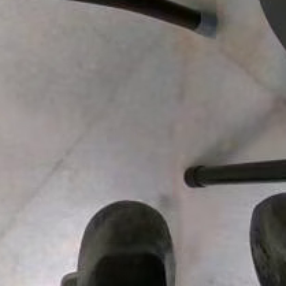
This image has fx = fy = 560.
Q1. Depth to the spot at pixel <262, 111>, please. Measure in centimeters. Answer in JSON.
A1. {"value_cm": 63.4}

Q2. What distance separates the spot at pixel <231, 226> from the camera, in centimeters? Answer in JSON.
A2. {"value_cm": 62.6}

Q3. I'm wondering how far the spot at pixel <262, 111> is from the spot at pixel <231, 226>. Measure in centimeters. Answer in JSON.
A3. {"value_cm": 13.6}

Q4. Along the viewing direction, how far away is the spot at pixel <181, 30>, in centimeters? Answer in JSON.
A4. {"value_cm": 64.3}

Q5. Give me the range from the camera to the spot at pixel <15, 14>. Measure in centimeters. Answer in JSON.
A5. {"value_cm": 64.7}

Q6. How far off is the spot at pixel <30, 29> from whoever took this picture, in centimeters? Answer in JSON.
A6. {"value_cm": 64.5}

